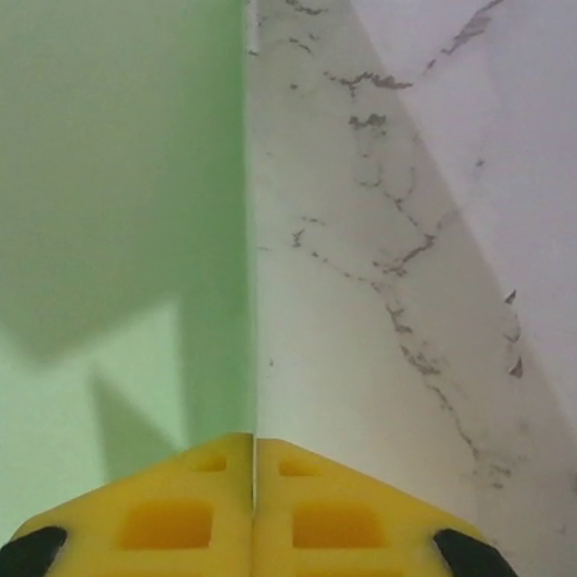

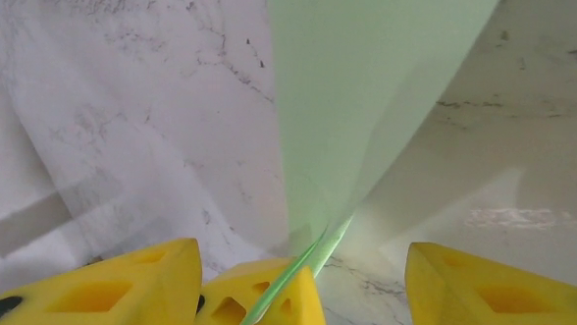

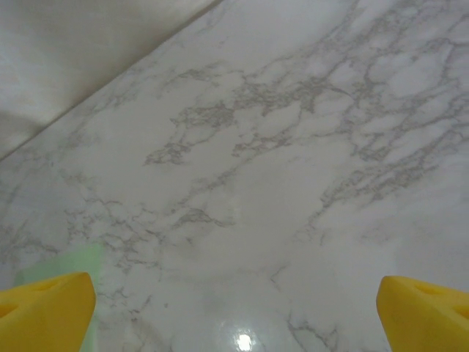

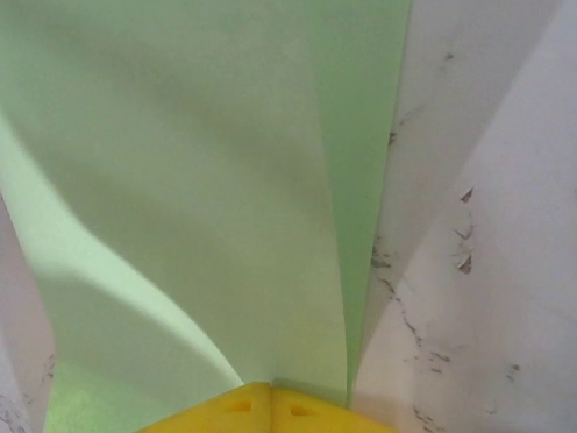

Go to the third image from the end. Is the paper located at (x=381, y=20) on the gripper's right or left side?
The answer is right.
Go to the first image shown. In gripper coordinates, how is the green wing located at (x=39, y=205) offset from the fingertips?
The fingertips need to go 39 mm to the left, 33 mm up and 30 mm forward.
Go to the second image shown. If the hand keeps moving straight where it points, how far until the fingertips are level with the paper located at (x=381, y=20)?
37 mm.
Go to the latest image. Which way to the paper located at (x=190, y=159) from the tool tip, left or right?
Left for the paper located at (x=190, y=159).
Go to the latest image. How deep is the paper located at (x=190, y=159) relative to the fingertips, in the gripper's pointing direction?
21 mm in the pointing direction.
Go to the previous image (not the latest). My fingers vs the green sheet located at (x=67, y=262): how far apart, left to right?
Just about 197 mm to the left.
